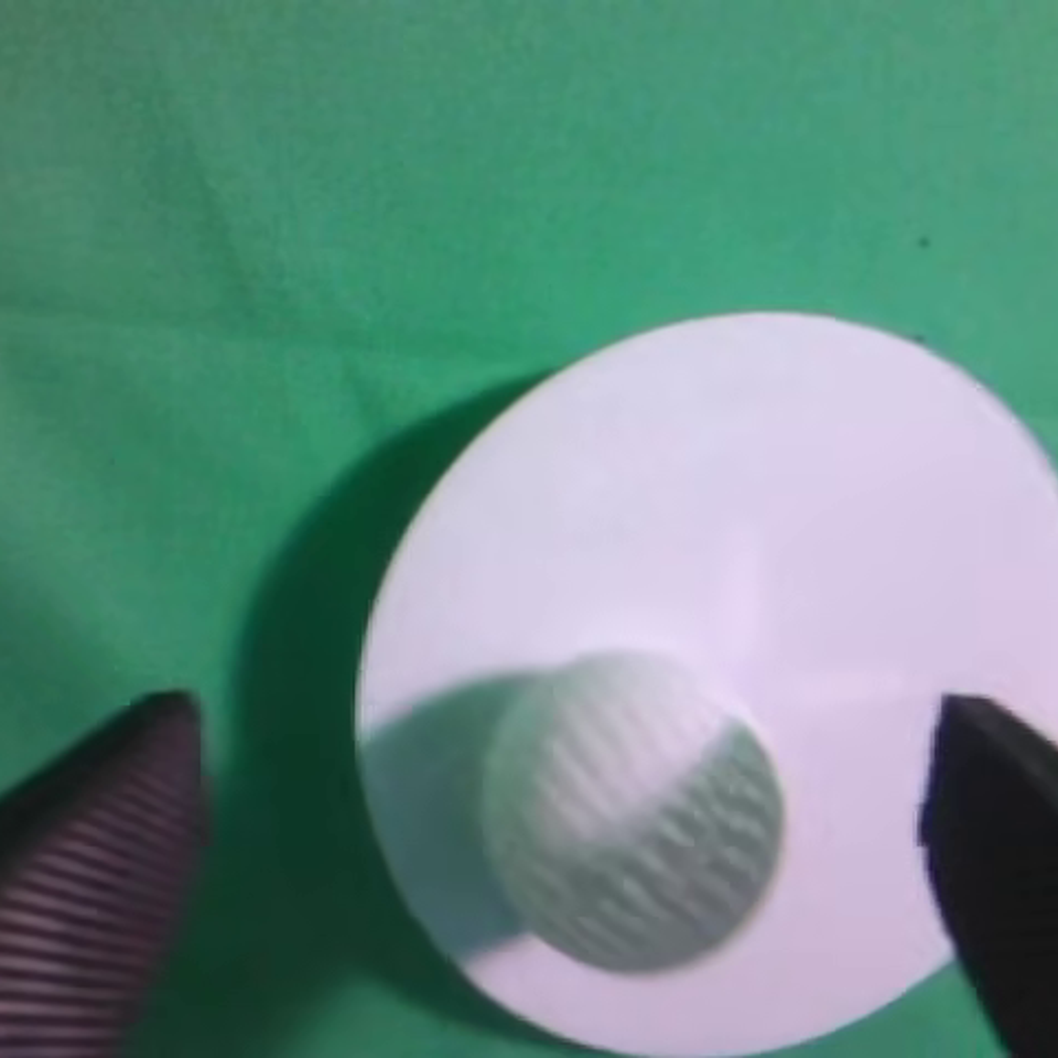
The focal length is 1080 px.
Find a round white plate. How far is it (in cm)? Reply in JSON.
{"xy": [818, 508], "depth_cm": 16.9}
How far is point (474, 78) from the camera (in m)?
0.174
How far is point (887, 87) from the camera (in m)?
0.175
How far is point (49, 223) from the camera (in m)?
0.174
